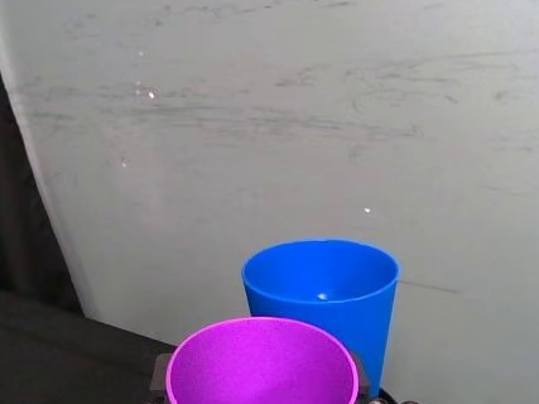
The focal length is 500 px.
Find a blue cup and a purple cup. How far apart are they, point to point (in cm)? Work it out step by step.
Blue cup: at (336, 284), depth: about 23.1 cm
Purple cup: at (260, 388), depth: about 16.3 cm
Offset across the image: about 4.7 cm
Depth offset = 23.1 - 16.3 = 6.8 cm
Straight-line distance = sqrt(offset across the image^2 + depth offset^2) = sqrt(4.7^2 + 6.8^2) = 8.3 cm
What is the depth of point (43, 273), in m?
0.91
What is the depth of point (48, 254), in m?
0.91
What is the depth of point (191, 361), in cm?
15.4
